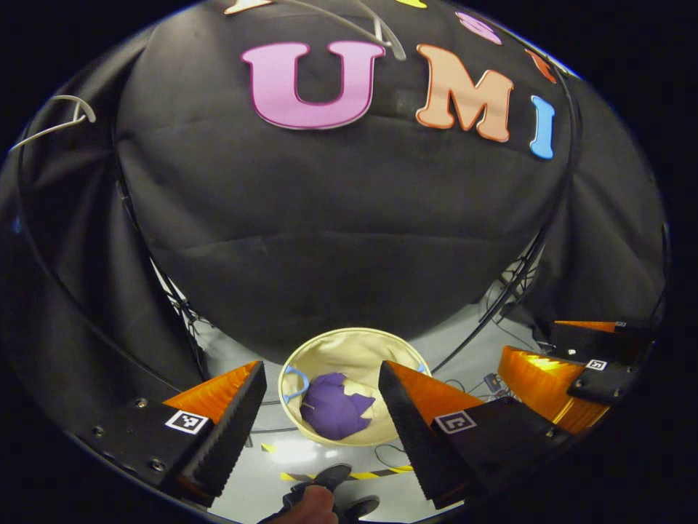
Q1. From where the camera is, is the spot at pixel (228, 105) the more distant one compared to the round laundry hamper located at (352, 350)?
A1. no

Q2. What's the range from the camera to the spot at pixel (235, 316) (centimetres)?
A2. approx. 67.3 centimetres

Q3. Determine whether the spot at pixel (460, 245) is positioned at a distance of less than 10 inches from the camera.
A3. no

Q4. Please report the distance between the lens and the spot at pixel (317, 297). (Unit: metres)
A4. approx. 0.670 metres

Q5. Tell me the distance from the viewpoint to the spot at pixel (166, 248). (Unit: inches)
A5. approx. 19.0 inches

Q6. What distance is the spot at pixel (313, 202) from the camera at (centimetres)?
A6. approx. 49.3 centimetres

